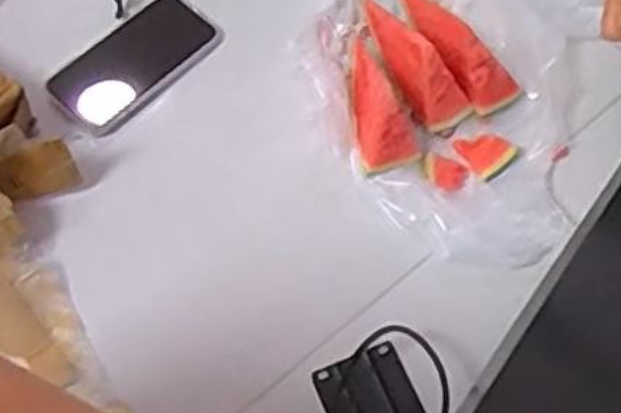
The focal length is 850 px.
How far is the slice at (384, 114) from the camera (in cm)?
74.8
